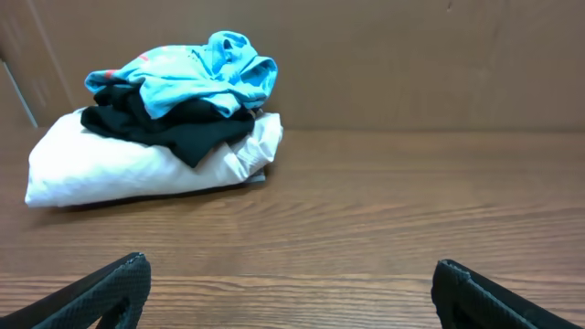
I need to know: is the spot at 547,158 nearer the camera than the spot at 16,206 is?
Options: No | Yes
No
How far does the spot at 60,279 lie from the point of view of this shot?
Options: 611 millimeters | 1289 millimeters | 290 millimeters
290 millimeters
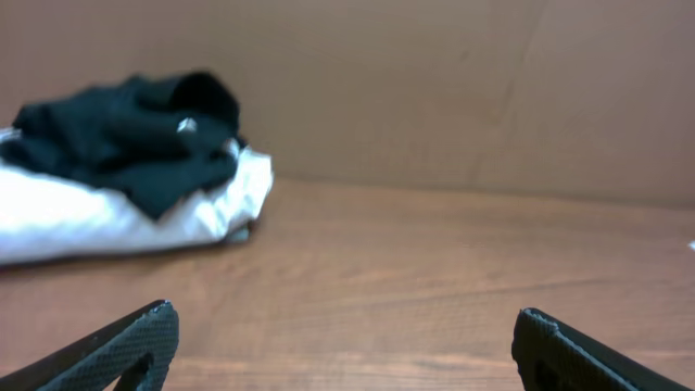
I need to know: is the spot at 51,242 nearer the camera than the spot at 225,63 is?
Options: Yes | No
Yes
How far does the spot at 392,302 lie from the point of view of this shot?
Options: 197 millimeters | 1374 millimeters | 719 millimeters | 376 millimeters
376 millimeters
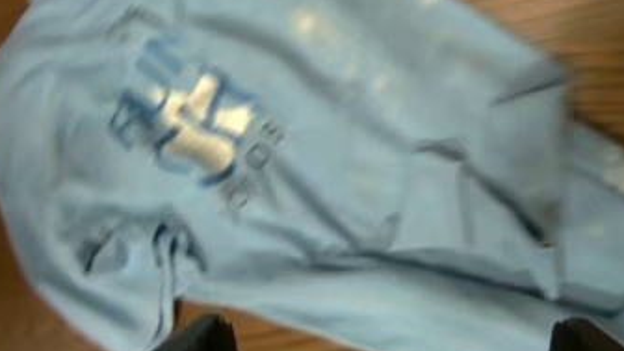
How far does the spot at 441,244 lie from the point of view of this shot?
Options: 365 millimeters | 726 millimeters
365 millimeters
